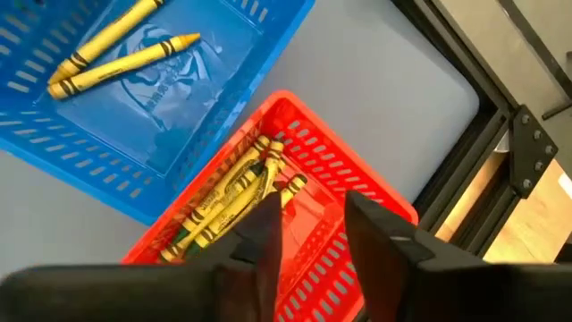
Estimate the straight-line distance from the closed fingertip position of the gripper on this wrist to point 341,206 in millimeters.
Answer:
113

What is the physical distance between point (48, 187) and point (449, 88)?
0.303 meters

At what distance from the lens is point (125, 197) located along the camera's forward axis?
13.5 cm

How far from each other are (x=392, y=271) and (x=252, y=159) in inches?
5.17

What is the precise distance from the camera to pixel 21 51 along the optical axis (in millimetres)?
143

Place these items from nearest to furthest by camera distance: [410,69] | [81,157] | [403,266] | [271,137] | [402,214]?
[403,266], [81,157], [402,214], [271,137], [410,69]

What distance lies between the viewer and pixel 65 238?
17.4 centimetres

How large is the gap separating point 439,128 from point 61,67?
0.900 ft

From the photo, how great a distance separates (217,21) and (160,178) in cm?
11.0

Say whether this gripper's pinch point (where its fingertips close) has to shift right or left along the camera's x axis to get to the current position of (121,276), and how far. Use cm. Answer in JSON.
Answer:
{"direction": "left", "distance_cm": 3.0}

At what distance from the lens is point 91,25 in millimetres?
172

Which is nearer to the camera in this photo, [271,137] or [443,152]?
[271,137]

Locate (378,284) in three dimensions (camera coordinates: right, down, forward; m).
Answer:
(0.025, 0.033, 0.075)

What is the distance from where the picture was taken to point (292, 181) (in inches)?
7.90

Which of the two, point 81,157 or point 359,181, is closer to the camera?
point 81,157

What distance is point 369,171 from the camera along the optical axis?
0.162 m

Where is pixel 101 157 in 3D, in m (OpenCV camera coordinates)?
(-0.100, -0.001, 0.157)

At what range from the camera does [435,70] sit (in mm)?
244

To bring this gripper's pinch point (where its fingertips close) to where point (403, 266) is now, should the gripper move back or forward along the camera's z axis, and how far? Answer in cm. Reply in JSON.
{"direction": "back", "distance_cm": 4.7}

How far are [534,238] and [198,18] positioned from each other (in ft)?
1.190

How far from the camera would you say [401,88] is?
0.777 feet

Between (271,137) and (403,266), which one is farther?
(271,137)

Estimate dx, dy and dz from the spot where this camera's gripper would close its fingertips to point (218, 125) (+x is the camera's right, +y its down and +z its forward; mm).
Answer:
(-45, -36, 44)

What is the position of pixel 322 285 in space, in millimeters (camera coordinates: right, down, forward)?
(25, 83, 190)

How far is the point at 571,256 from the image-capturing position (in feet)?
1.137

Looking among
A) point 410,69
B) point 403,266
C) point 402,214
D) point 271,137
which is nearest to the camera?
point 403,266

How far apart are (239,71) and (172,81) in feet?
0.144
